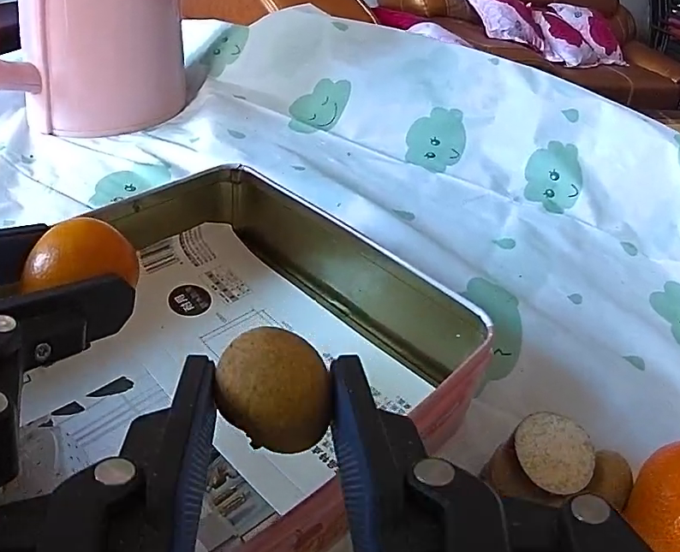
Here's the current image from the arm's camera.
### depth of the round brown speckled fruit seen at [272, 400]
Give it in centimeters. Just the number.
10.4

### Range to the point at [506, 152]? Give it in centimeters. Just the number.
36.5

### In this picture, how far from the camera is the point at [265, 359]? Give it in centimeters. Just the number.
10.8

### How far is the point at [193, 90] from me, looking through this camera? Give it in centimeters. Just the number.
41.7

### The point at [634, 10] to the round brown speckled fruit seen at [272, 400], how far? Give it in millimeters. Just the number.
4568

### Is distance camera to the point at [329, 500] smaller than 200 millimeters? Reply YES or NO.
YES

